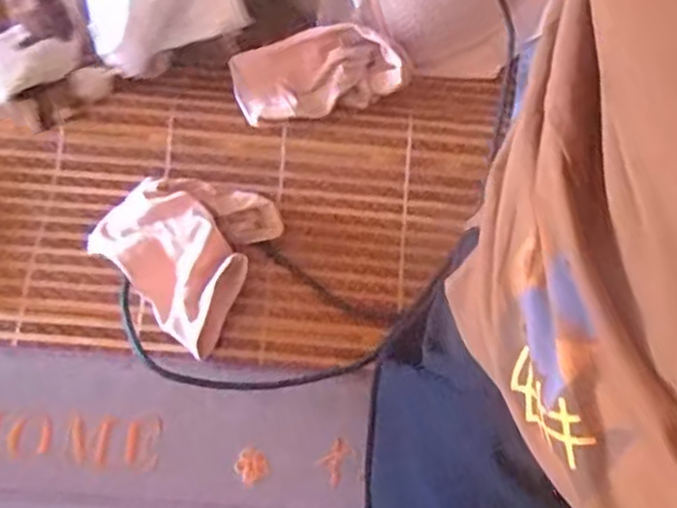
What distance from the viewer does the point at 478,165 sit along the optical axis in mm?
569

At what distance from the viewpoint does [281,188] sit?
0.57 meters

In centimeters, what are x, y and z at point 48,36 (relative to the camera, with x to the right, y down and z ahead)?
(-20.9, -15.6, 58.8)

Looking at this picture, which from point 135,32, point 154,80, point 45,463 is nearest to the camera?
point 45,463

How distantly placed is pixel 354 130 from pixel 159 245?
0.17 metres

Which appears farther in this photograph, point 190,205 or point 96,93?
point 96,93

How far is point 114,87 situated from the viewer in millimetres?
593

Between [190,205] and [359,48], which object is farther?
[359,48]

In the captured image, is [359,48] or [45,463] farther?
[359,48]

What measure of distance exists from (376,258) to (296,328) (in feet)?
0.26

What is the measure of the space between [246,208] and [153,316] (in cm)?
9.6

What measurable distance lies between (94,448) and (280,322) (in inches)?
5.64

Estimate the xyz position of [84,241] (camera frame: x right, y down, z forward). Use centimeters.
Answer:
(-17.6, -0.7, 54.9)

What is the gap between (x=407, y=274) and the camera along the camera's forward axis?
54.3 centimetres

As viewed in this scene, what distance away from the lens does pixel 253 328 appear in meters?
0.52

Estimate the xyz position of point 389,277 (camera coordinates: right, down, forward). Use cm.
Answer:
(3.7, 1.7, 54.4)

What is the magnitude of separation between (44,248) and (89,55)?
0.497 feet

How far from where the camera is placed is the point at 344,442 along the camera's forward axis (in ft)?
1.60

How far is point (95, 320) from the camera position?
52.5 cm

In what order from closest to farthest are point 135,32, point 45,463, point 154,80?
point 45,463 < point 135,32 < point 154,80

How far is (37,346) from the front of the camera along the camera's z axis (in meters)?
0.52

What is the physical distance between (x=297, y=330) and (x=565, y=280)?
25.4 cm

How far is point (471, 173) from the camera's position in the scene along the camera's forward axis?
56.8cm
